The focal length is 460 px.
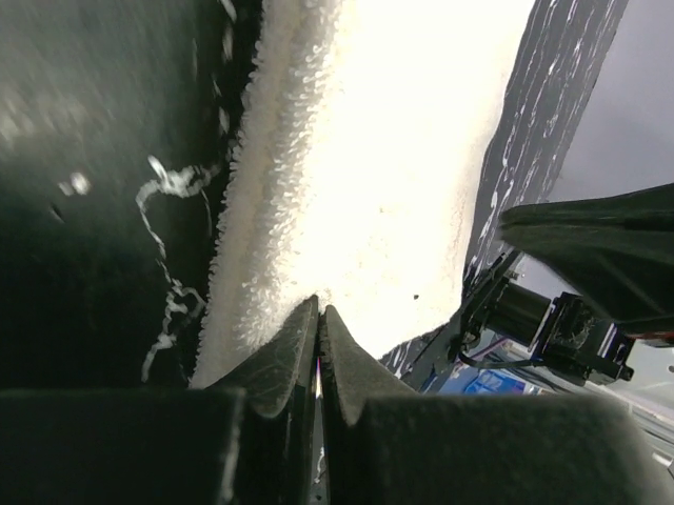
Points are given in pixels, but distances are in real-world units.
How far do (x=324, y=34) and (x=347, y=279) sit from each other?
7.6 cm

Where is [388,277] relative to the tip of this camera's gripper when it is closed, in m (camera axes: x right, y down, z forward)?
(0.026, -0.011, 0.029)

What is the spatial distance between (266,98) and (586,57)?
0.474 meters

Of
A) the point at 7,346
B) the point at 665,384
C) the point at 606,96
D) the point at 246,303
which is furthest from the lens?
the point at 606,96

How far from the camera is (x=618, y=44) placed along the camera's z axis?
61.2 cm

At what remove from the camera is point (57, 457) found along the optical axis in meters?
0.031

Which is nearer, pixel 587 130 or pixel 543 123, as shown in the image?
pixel 543 123

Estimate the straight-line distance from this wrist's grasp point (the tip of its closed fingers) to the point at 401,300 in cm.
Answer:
5.9

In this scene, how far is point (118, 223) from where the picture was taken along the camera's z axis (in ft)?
0.268

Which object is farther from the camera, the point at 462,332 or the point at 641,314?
the point at 462,332

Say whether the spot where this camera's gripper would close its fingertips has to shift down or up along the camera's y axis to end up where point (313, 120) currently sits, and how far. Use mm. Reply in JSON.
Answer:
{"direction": "up", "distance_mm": 51}

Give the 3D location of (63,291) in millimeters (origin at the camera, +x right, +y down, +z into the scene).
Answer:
(-48, 7, 77)

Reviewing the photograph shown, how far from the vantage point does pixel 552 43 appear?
0.312 metres

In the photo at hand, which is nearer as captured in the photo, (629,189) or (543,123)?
(543,123)

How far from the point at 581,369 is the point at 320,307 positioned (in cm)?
42.5

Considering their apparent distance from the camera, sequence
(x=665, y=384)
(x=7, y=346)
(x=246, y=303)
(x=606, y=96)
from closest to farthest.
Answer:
(x=7, y=346) < (x=246, y=303) < (x=665, y=384) < (x=606, y=96)

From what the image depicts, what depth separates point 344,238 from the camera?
0.141 meters

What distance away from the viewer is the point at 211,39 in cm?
8.3

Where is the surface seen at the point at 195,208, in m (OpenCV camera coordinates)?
(-0.030, -0.009, 0.096)

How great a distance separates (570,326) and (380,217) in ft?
1.340

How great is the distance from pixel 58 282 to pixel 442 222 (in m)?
0.163

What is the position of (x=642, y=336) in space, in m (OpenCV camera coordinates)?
(0.145, 0.040, 0.219)

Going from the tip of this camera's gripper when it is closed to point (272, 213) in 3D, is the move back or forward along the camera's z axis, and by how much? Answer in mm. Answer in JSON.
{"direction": "back", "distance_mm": 41}

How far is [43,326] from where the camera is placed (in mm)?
77

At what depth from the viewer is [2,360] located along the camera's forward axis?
0.072 metres

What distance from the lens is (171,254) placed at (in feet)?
0.313

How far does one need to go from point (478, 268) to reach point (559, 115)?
0.601 ft
